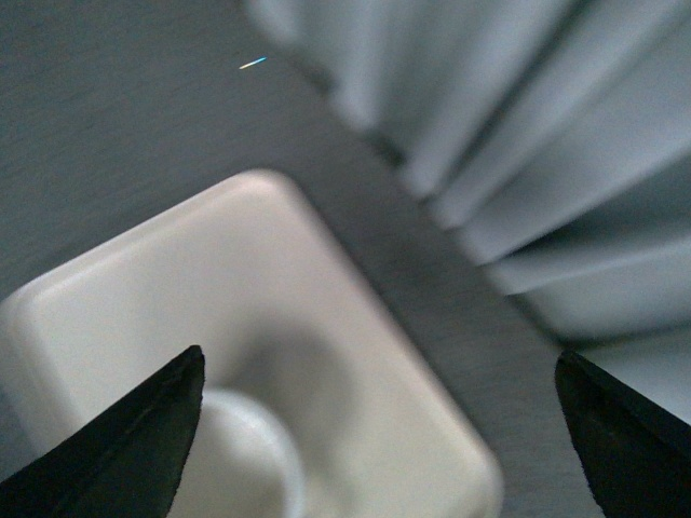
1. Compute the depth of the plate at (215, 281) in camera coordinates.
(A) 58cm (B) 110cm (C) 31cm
(C)
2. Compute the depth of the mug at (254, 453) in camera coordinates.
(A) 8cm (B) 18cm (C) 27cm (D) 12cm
(C)
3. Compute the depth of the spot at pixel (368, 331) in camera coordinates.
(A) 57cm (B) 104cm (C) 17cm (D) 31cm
(D)
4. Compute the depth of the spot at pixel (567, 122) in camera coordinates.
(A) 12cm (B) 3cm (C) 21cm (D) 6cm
(C)
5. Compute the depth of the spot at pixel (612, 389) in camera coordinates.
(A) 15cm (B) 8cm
(B)
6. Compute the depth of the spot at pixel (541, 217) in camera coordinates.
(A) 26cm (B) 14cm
(A)
